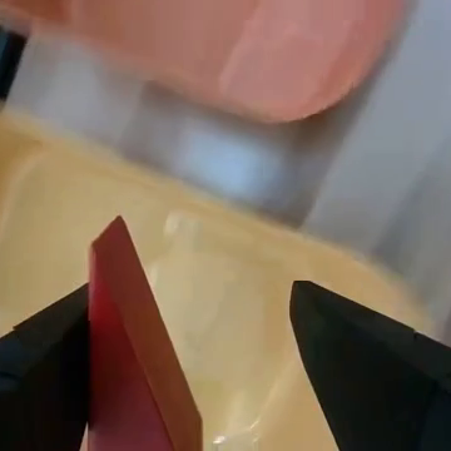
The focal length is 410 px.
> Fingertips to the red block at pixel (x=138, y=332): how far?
3.0cm
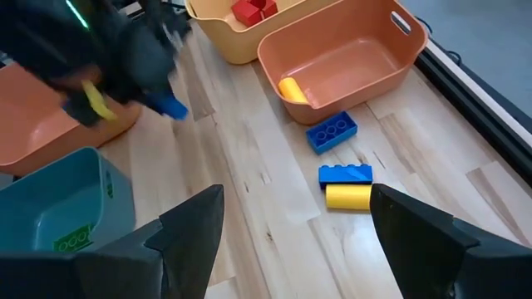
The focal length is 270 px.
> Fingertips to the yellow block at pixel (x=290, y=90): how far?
31.9cm
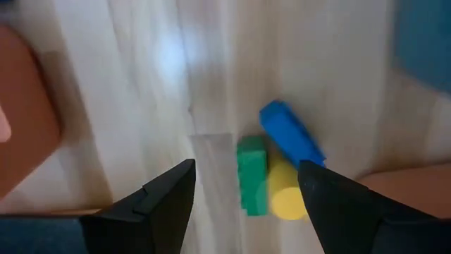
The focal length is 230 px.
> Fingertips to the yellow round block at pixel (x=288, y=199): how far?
7.0cm
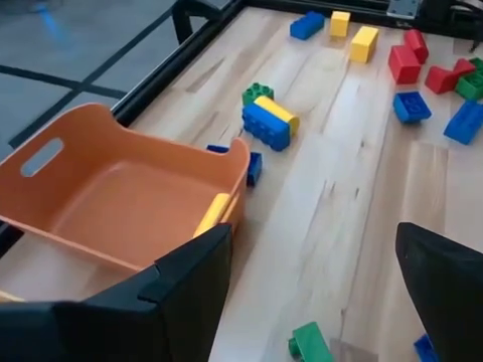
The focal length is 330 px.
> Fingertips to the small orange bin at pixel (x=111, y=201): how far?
31.0cm
